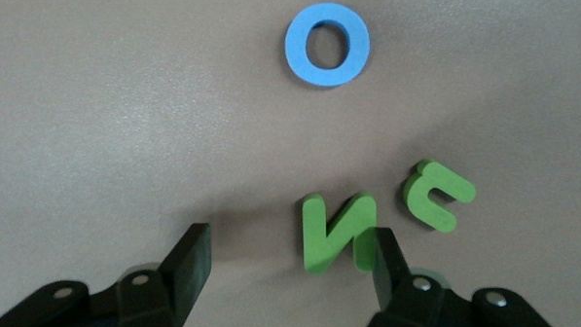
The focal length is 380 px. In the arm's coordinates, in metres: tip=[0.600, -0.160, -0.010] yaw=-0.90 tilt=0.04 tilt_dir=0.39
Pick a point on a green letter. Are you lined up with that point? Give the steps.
Green letter: pixel (323, 246)
Going straight down, the gripper lands at: (290, 251)
Offset right in the picture: about 0.015 m
Offset up in the picture: about 0.007 m
Picture right, in the arm's axes = (cos(yaw), sin(yaw)) = (cos(-0.90), sin(-0.90)) = (0.622, -0.783)
Picture up, in the arm's axes = (-sin(yaw), cos(yaw)) = (0.783, 0.622)
Move = offset right * picture right + offset up * picture up = 0.015 * (0.622, -0.783) + 0.007 * (0.783, 0.622) = (0.015, -0.007) m
Goal = tip + move = (0.600, -0.160) + (0.015, -0.007) = (0.615, -0.167) m
Distance to move = sqrt(0.015^2 + (-0.007)^2) = 0.017 m
Lined up (within 0.02 m)? 0.017 < 0.02, so yes
